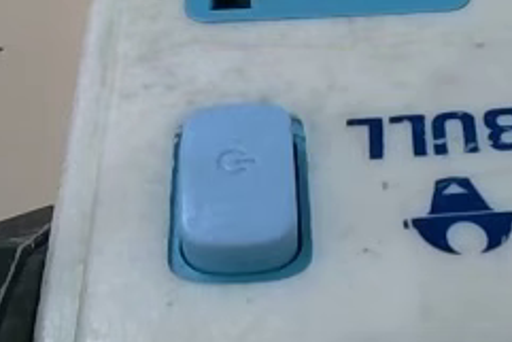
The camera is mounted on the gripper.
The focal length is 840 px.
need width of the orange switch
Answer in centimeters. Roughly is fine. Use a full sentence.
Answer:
The camera can't see the orange switch from here.
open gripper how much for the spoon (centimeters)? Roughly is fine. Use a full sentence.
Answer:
I can't tell, because I don't see any spoon.
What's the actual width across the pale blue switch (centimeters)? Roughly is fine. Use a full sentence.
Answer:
The pale blue switch measures 1 cm across.
